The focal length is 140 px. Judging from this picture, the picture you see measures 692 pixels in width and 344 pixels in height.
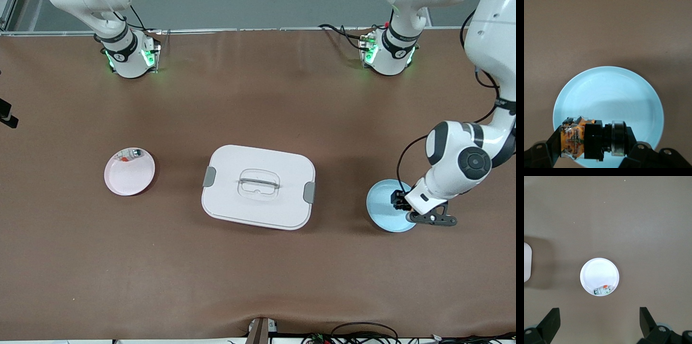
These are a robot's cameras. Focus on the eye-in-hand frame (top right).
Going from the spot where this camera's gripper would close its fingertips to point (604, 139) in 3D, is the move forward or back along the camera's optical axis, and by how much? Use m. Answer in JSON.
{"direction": "back", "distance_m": 0.033}

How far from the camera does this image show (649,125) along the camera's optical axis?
0.773ft

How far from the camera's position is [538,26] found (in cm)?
22.4

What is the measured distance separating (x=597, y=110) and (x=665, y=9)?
0.20 metres

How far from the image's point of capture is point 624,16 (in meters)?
0.22

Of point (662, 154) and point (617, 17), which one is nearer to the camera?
point (662, 154)

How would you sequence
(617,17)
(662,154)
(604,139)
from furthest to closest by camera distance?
(617,17)
(604,139)
(662,154)

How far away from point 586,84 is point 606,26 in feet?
0.34

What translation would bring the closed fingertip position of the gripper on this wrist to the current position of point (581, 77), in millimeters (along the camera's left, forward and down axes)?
(27, 59, -74)

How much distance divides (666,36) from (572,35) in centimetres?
15.7

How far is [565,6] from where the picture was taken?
0.725 feet

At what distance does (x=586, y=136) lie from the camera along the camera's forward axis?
0.13 metres

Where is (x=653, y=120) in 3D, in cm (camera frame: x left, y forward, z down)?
(-7.7, 23.3, 6.3)

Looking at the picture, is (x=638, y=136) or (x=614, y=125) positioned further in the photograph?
(x=638, y=136)

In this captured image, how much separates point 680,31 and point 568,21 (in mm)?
186

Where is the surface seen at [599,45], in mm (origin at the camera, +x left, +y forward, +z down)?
(15, 229, -65)

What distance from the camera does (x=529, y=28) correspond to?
0.23m

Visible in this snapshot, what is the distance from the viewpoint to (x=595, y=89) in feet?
0.76

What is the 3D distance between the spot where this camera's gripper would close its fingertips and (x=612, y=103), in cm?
8.1

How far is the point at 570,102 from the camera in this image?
232 millimetres

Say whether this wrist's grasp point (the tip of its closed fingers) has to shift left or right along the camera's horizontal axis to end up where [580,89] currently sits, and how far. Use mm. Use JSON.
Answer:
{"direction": "left", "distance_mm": 30}

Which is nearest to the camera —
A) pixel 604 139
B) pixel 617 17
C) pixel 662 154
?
pixel 662 154

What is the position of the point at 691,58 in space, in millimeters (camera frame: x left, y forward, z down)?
(-141, 232, -43)

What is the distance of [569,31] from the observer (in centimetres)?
22.6

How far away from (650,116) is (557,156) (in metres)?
0.16

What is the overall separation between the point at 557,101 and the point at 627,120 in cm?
12.4

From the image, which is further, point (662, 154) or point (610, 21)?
point (610, 21)
